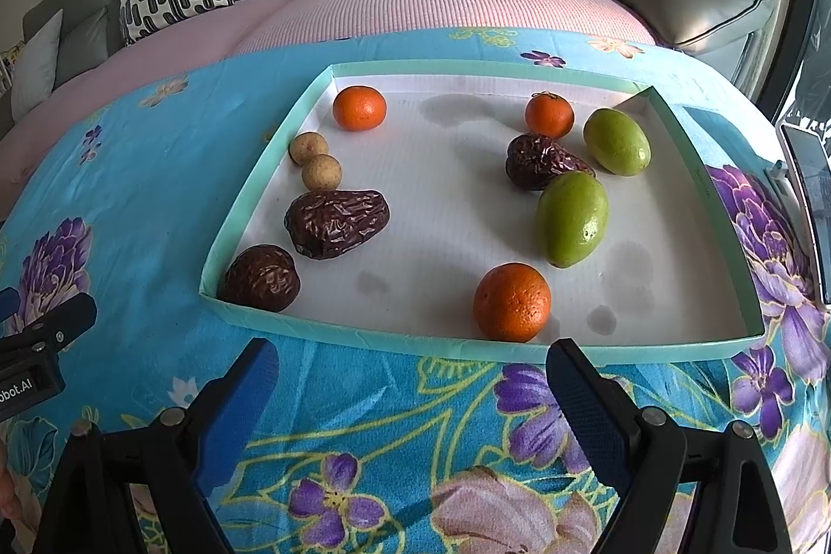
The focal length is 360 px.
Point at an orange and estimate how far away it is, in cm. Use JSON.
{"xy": [513, 294], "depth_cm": 13.6}
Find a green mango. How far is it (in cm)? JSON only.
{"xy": [571, 215], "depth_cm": 15.8}
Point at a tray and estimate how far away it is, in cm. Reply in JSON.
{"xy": [665, 289], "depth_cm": 16.1}
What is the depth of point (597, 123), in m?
0.203
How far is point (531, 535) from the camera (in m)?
0.103
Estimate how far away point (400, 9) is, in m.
0.447
